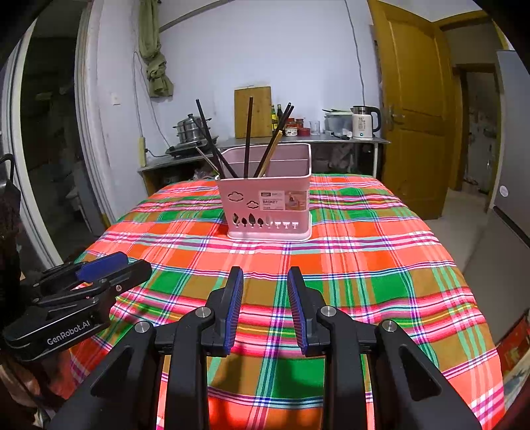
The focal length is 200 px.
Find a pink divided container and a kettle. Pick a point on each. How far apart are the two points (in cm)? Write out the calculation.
Pink divided container: at (267, 208), depth ~ 30.8 cm
Kettle: at (363, 129), depth ~ 110.8 cm
Offset in the image plane ~ 86.7 cm
Depth offset = 110.8 - 30.8 = 80.0 cm
Total distance = sqrt(offset in the image plane**2 + depth offset**2) = sqrt(86.7**2 + 80.0**2) = 118.0 cm
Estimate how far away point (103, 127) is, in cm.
90.0
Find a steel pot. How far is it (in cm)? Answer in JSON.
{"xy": [188, 133], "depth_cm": 132.6}
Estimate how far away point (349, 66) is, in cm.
122.2
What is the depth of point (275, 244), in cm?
31.6
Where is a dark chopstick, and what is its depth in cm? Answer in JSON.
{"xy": [282, 123], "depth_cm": 23.8}
